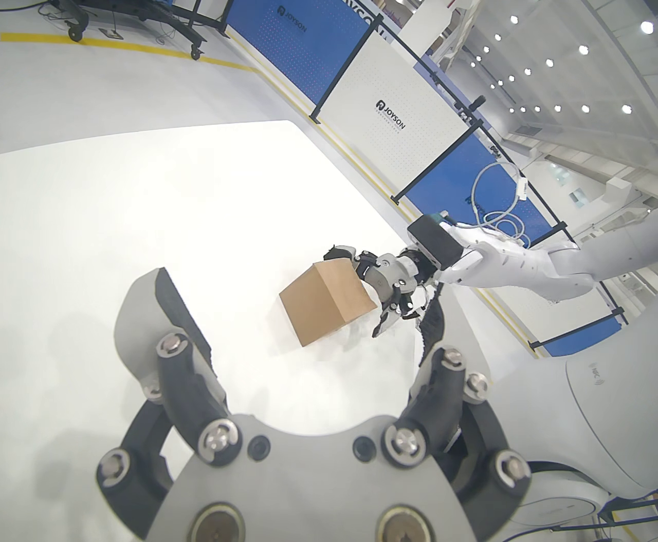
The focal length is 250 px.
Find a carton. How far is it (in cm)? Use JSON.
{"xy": [329, 303], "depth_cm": 28.6}
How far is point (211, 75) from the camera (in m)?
2.003
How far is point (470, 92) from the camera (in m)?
5.044
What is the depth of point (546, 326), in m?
3.128
